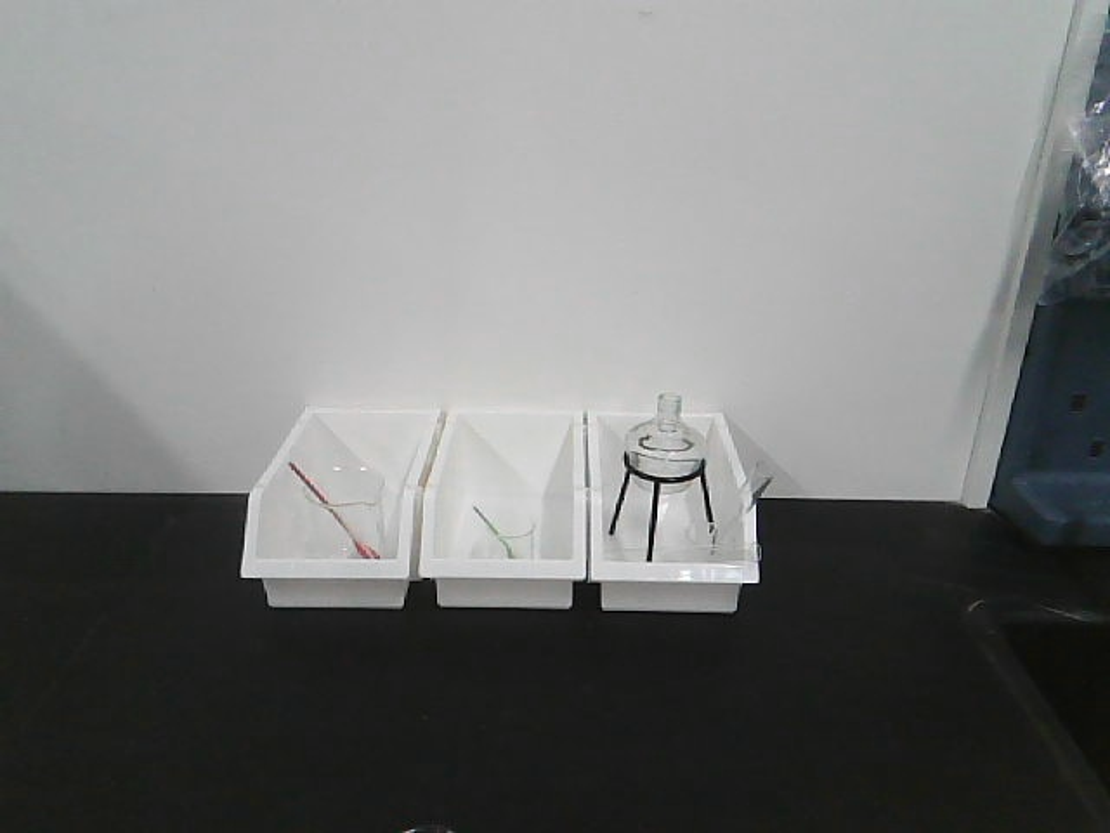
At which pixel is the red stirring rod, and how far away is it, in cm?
(351, 535), 90.7 cm
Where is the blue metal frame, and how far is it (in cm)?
(1051, 481), 94.9 cm
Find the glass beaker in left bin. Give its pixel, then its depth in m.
(356, 493), 0.983 m
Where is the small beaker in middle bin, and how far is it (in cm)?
(500, 542), 89.5 cm
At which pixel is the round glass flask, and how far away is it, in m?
(668, 445), 0.834 m
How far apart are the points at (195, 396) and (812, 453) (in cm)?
71.2
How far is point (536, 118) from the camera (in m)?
0.841
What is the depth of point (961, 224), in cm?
88.1
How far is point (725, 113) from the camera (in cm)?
84.0
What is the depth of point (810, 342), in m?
0.933
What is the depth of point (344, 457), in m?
0.982
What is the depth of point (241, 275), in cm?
91.6
